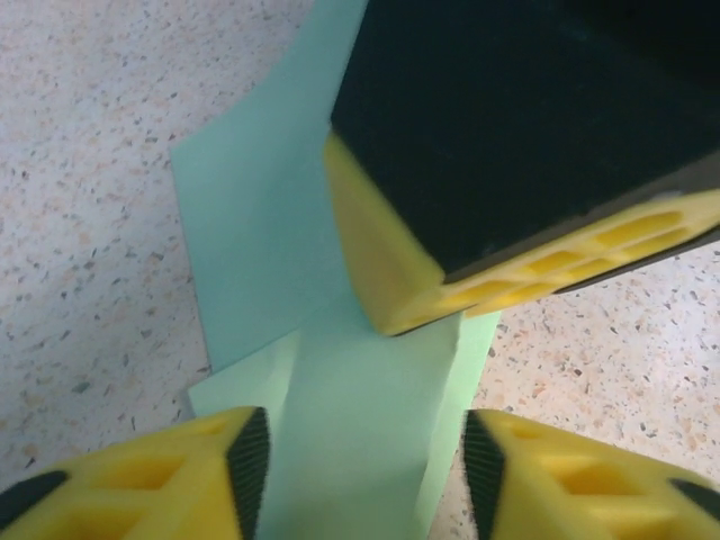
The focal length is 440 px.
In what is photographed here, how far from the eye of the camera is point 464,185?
0.05 meters

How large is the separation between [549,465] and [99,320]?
125mm

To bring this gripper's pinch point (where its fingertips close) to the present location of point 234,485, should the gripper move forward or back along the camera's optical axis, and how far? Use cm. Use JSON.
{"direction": "back", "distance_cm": 1.7}

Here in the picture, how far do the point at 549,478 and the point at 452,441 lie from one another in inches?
2.19

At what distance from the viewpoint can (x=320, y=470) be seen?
0.359 feet

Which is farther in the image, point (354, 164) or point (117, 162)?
point (117, 162)

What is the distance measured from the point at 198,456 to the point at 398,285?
0.136 ft

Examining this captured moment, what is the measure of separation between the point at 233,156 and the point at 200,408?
0.10m

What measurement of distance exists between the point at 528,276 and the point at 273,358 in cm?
8.5

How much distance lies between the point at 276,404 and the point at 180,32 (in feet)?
0.62

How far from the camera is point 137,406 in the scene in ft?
0.39

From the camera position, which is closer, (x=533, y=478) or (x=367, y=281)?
(x=533, y=478)

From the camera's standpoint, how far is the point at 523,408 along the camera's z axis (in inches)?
4.98

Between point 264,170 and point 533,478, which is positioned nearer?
point 533,478

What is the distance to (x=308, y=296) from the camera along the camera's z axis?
13.7cm

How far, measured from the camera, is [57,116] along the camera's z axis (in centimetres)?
17.4

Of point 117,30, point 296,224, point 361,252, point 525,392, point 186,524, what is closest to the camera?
point 186,524

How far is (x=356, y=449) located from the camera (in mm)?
110

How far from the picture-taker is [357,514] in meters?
0.10

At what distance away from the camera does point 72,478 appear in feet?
0.20

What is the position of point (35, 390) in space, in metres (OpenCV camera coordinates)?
(-0.088, 0.033, 0.117)

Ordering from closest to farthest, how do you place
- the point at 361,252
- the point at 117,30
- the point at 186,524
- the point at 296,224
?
the point at 186,524
the point at 361,252
the point at 296,224
the point at 117,30

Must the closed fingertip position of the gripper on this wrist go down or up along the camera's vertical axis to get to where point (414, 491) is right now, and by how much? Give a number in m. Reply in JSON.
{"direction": "down", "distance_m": 0.020}

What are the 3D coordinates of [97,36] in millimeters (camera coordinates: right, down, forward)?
(-124, -110, 204)

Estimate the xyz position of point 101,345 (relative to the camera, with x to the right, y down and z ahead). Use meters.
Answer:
(-0.075, 0.022, 0.126)

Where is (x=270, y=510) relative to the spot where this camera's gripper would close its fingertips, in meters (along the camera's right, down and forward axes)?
(-0.023, 0.025, 0.014)

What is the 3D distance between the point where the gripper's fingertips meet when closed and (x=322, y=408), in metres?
0.03
